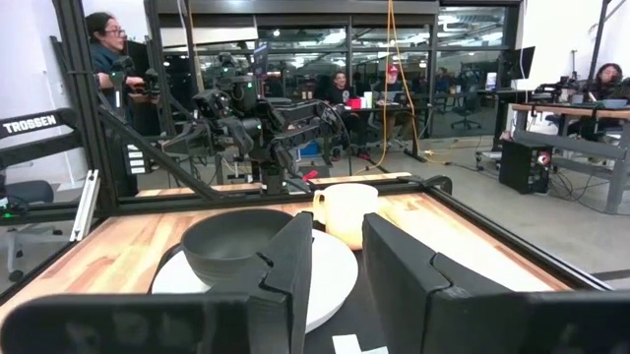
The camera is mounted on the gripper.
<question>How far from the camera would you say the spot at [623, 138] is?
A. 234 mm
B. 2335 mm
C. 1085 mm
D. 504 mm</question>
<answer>B</answer>
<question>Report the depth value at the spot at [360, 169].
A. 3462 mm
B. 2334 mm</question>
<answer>A</answer>
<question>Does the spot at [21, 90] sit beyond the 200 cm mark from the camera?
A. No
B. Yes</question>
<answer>B</answer>
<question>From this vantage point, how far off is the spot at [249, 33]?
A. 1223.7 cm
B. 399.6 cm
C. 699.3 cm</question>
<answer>B</answer>
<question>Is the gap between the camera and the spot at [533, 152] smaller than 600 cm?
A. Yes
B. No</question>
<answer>A</answer>
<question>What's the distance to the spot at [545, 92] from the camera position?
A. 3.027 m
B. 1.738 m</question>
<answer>A</answer>
